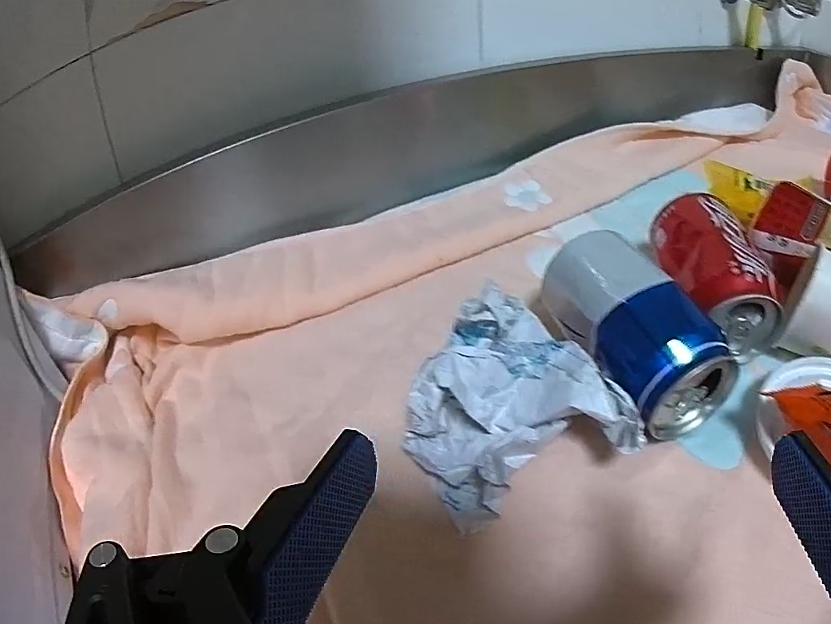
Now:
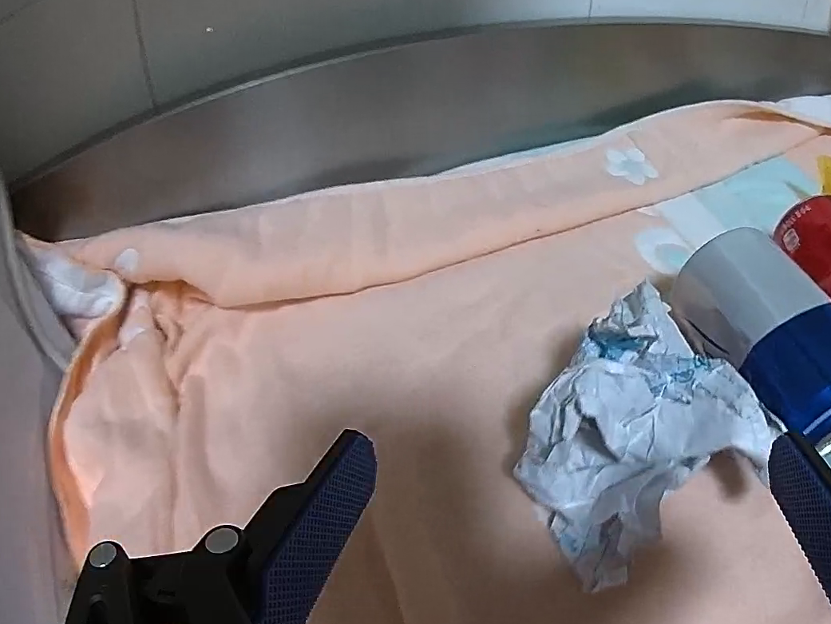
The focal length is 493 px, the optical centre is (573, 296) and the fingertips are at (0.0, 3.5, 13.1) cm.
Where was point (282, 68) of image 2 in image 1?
[225, 143]
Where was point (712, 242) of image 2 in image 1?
[566, 247]
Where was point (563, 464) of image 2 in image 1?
[441, 436]
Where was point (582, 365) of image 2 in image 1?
[443, 351]
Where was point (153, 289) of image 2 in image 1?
[131, 334]
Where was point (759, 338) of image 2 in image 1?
[601, 319]
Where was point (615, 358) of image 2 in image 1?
[472, 344]
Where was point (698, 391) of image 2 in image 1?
[550, 368]
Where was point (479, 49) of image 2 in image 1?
[384, 111]
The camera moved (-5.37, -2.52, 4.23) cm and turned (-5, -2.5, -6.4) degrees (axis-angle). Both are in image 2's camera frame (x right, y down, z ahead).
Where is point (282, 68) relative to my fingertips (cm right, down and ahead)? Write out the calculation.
Match in image 1: (225, 143)
Lens distortion: too large to triangulate
Depth ≈ 23.4 cm
Right of the camera ≈ -17.4 cm
Down from the camera ≈ -13.6 cm
Offset = (right, down, depth) - fingertips = (-17.4, -13.6, 23.4) - (0.0, 3.5, 13.1) = (-17.4, -17.1, 10.3) cm
Between the fingers? no
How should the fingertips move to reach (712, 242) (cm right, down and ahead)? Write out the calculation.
Match in image 1: (566, 247)
Lens distortion: small
Without the rotation = (566, 247) rotated by (5, 2.5, 6.4) degrees = (596, 204)
Shift in x = 596 - 712 = -116 px
Pixels from centre = 596 - 573 = 23 px
Depth = (focal length · move right - pixels from centre · move ahead) / shift = (493 · (-5.37) - 23 · 4.23) / (-116) = (-2647.41 - 97.29) / (-116) = -2744.7 / (-116) = 23.7 cm
Right of the camera ≈ 6.9 cm
Down from the camera ≈ -2.7 cm
Offset = (right, down, depth) - fingertips = (6.9, -2.7, 23.7) - (0.0, 3.5, 13.1) = (6.9, -6.2, 10.6) cm
Between the fingers? no
